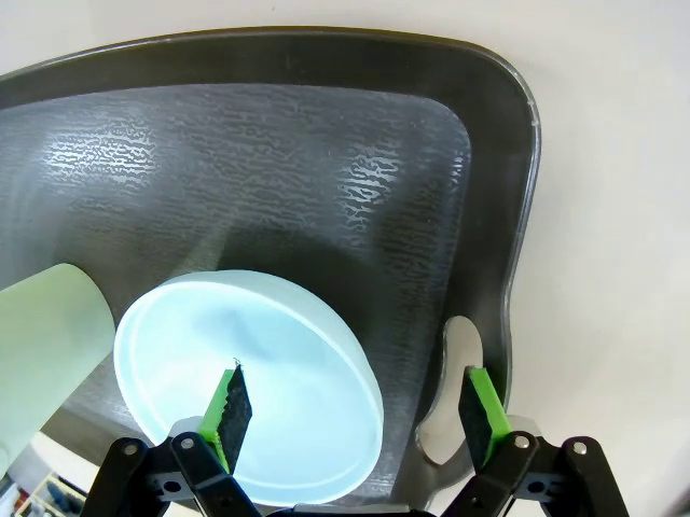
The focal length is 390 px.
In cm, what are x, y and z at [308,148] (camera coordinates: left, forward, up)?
(1.5, 15.1, 4.7)

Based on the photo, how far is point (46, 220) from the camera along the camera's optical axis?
191mm

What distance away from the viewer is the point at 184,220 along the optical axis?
0.566 ft

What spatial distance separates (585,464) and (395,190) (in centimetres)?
11.7

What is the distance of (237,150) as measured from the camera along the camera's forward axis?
0.156m

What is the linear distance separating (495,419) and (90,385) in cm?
27.4

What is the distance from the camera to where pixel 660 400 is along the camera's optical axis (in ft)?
0.538

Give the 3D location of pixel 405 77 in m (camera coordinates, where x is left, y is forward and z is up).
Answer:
(-0.022, 0.131, 0.070)

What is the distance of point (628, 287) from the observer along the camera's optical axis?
0.483 ft

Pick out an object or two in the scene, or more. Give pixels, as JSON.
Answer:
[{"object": "bowl", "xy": [248, 382]}]

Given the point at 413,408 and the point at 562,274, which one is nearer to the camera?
the point at 562,274

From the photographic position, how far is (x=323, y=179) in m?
0.154

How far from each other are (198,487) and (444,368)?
0.420ft

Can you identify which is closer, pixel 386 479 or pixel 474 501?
pixel 474 501

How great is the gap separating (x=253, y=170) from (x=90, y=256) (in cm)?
12.0

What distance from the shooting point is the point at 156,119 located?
157 mm

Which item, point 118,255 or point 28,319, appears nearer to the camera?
point 28,319

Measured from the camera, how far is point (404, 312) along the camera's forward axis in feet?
0.556
